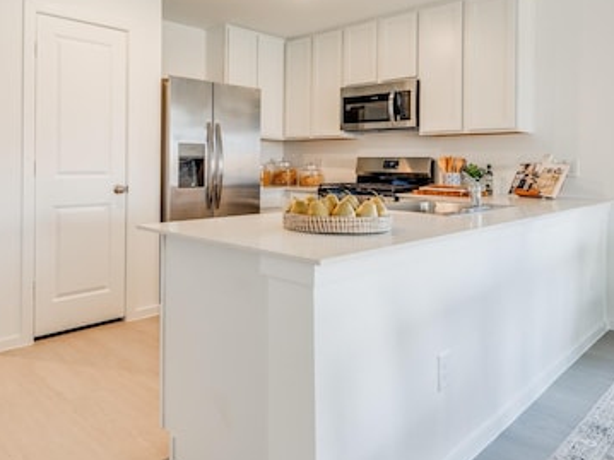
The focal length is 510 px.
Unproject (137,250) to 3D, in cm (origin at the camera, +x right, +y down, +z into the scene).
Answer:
(-121, 14, 355)

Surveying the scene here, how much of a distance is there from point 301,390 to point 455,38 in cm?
342

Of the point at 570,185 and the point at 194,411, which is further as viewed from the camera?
the point at 570,185

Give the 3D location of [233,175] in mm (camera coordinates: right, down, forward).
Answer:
(-597, -440, 4003)

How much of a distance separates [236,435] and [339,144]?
12.7ft

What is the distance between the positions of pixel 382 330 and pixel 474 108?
2888 millimetres

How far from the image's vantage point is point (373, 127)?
4.46 meters

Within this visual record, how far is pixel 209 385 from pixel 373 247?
725 mm

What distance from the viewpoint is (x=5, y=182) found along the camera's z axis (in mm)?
2793

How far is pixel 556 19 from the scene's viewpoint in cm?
382

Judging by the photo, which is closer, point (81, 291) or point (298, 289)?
point (298, 289)

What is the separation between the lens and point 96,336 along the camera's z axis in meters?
3.20

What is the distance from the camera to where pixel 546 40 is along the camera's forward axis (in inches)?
153

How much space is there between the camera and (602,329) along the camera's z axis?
12.5ft

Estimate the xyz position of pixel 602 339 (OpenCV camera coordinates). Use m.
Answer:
(1.87, 0.68, 3.67)

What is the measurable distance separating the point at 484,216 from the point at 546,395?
3.19 feet

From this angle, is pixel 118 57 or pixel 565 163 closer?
pixel 118 57

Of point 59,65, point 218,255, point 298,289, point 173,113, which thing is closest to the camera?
point 298,289

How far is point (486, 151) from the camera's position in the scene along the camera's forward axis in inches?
168

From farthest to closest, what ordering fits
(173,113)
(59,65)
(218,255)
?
(173,113) → (59,65) → (218,255)

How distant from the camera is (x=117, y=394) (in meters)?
2.44

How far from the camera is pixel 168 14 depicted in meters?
4.19

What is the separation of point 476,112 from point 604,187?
3.20ft
